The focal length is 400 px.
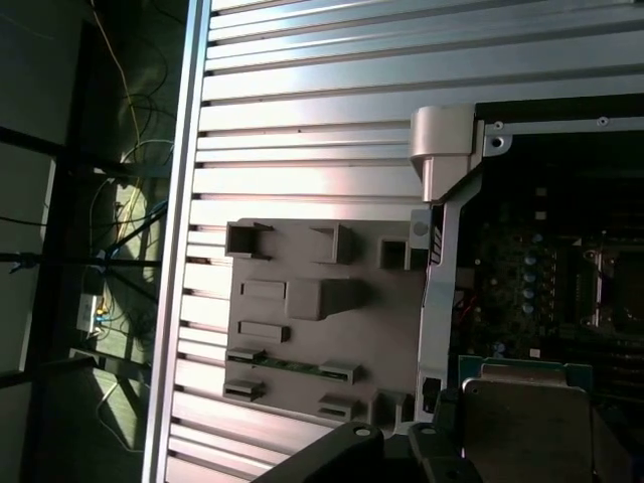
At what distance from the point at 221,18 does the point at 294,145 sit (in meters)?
0.192

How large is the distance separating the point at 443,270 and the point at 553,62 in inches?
10.75

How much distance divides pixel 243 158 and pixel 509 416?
0.380 metres

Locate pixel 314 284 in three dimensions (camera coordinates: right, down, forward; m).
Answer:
(-0.005, 0.027, 0.292)

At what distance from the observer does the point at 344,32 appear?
420mm

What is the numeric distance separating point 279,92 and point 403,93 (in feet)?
0.439

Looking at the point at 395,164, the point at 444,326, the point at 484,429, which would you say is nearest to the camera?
the point at 484,429

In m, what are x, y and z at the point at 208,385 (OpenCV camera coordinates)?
(-0.126, 0.155, 0.444)

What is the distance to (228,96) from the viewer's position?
45.4 centimetres

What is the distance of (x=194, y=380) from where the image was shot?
44.9 centimetres

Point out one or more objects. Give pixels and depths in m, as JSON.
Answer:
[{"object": "cpu", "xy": [523, 413], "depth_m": 0.134}]

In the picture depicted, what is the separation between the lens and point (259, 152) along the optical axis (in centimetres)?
44.0

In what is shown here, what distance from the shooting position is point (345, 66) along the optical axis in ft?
1.365

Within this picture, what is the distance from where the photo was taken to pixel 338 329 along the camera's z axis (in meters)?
0.382

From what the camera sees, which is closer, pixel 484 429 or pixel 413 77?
pixel 484 429

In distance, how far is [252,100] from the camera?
1.465 ft

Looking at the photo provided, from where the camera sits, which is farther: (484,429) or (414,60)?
(414,60)

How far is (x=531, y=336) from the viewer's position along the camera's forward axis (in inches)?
11.94
